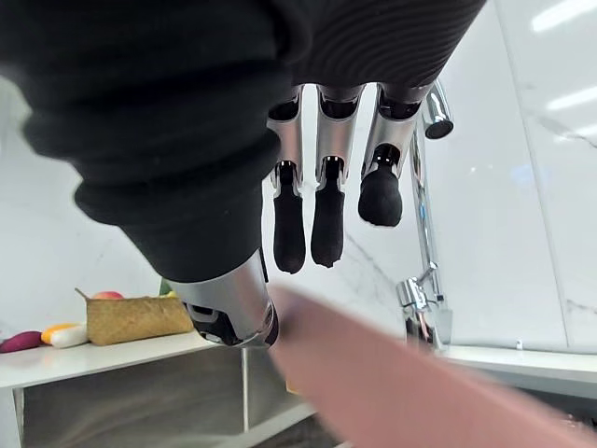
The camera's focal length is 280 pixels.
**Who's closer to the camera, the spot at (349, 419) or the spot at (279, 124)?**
That would be the spot at (349, 419).

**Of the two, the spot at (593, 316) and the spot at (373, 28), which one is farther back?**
The spot at (593, 316), it's more distant.

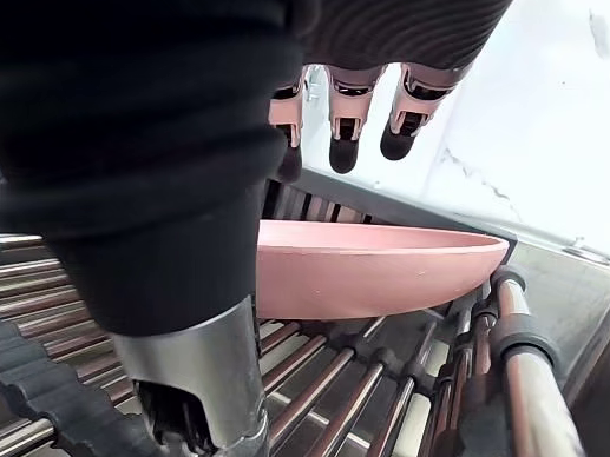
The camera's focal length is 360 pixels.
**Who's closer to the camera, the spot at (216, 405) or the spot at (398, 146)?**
That would be the spot at (216, 405).

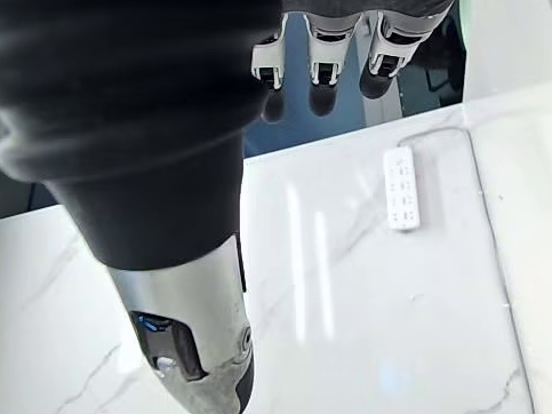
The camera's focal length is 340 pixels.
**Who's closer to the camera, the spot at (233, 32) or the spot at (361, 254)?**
That would be the spot at (233, 32).

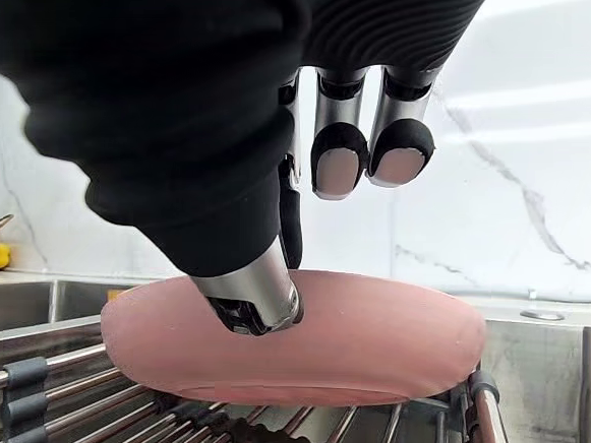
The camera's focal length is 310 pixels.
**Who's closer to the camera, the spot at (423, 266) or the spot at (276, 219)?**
That would be the spot at (276, 219).

